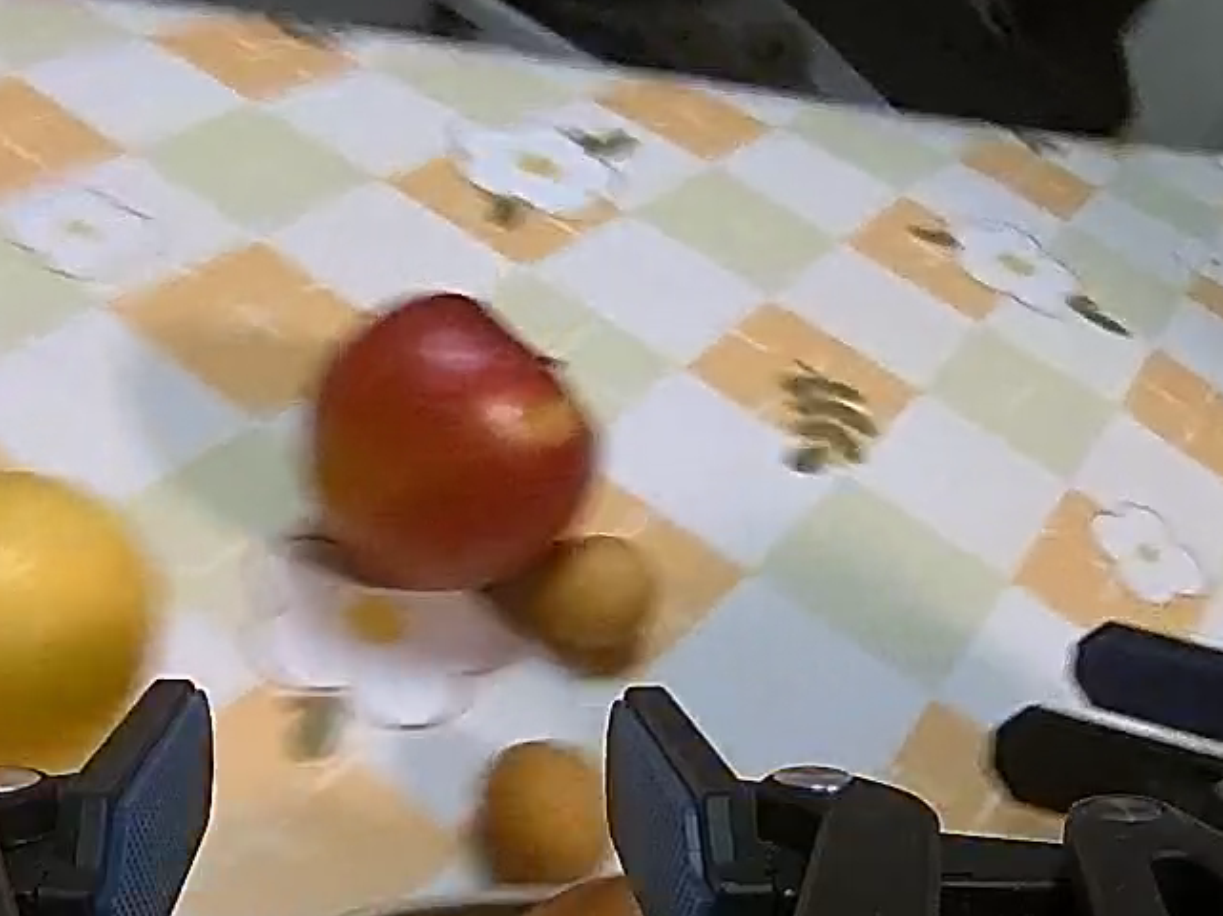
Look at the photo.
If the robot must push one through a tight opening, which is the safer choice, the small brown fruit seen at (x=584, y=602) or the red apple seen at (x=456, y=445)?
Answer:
the small brown fruit
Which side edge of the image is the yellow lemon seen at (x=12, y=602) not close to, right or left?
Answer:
right
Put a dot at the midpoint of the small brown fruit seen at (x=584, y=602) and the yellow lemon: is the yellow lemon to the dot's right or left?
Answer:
left
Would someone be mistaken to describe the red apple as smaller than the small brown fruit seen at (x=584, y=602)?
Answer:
yes
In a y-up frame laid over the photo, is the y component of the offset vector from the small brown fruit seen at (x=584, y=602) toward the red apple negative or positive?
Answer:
positive
